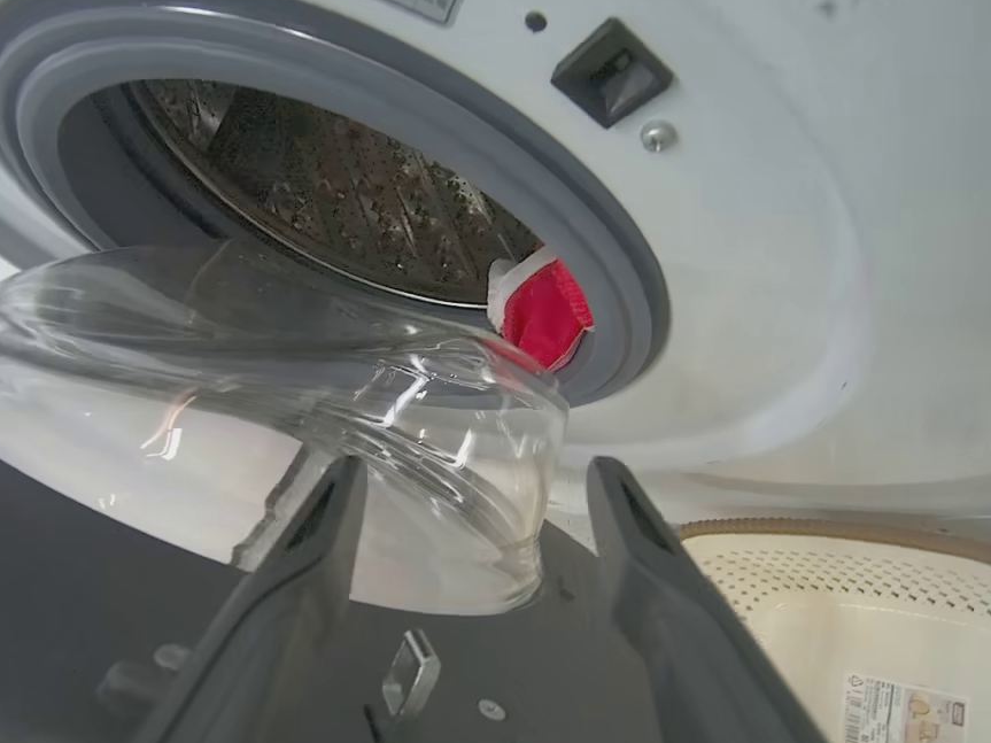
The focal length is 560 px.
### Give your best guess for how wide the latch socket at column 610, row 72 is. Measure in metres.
0.023 m

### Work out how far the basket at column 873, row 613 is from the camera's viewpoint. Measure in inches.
17.5 in

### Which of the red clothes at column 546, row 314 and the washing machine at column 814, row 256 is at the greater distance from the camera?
The red clothes

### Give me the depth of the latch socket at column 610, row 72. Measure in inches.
5.7 in

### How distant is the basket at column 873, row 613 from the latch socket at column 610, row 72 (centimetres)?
48.7 cm

